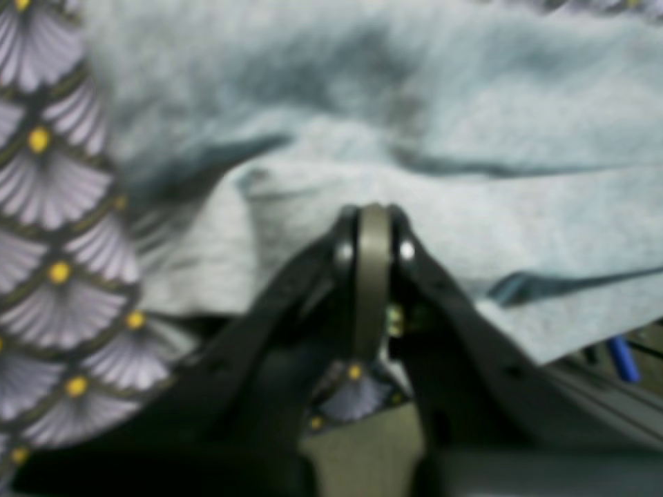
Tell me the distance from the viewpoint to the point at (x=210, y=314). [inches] 5.6 inches
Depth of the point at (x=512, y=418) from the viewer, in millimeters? 54 millimeters
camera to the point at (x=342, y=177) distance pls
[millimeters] 143 millimeters
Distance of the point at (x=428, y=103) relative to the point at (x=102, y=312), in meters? 0.144 meters
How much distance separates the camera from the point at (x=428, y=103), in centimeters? 15.2 centimeters
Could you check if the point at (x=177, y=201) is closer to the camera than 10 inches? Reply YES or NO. YES
